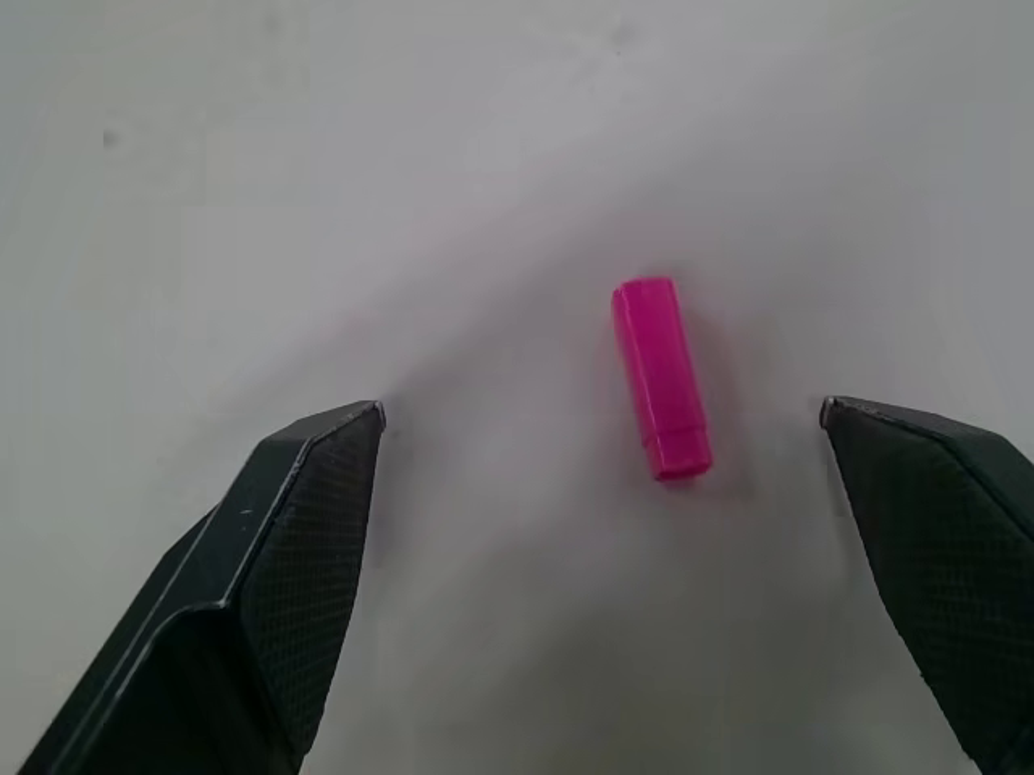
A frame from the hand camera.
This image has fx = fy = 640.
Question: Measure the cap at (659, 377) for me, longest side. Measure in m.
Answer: 0.03 meters

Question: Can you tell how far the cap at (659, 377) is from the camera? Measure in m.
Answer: 0.10 meters

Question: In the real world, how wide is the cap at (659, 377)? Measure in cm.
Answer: 1 centimeter

